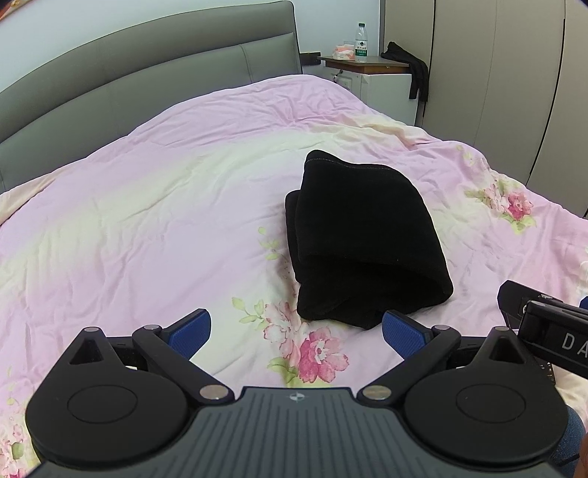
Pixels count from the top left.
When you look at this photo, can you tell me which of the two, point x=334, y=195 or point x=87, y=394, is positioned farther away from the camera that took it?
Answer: point x=334, y=195
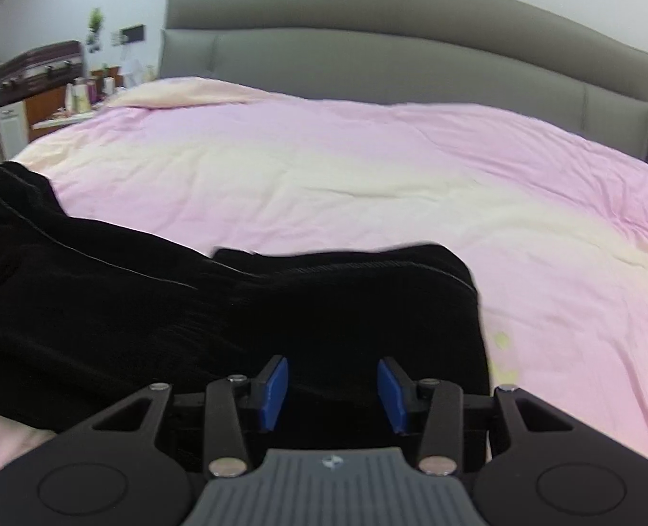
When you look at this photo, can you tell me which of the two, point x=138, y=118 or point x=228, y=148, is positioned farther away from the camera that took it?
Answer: point x=138, y=118
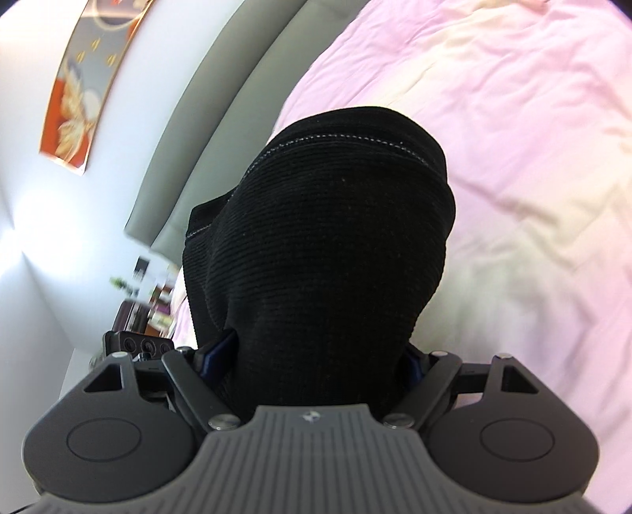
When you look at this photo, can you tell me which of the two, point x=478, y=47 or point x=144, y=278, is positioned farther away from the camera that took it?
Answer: point x=144, y=278
